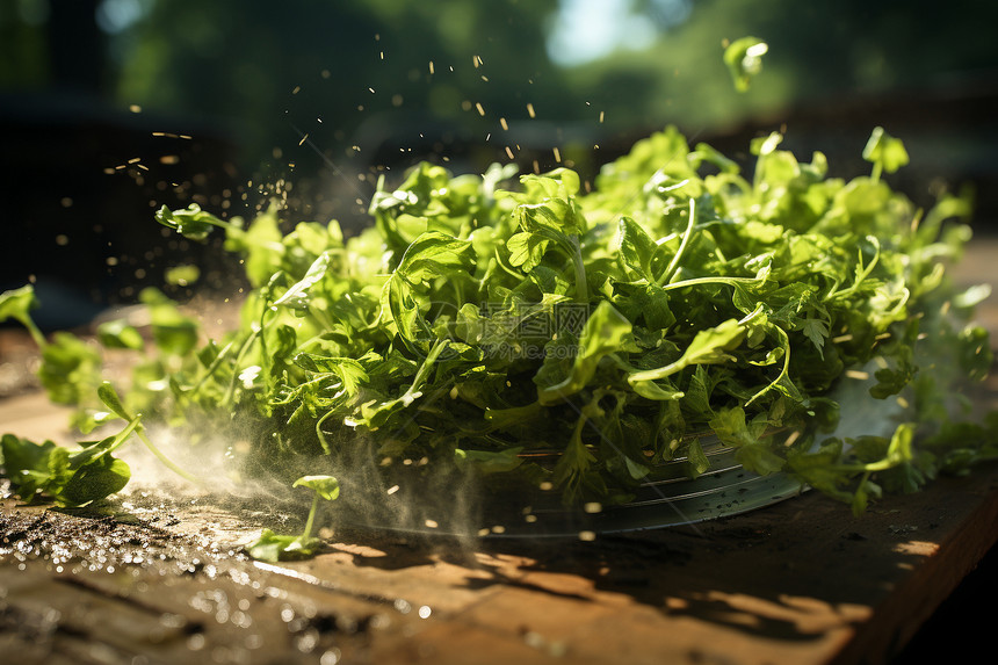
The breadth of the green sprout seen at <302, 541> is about 0.9 inches.
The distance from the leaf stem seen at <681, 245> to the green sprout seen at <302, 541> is 7.0 inches.
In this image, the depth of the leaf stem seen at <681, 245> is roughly 14.7 inches.
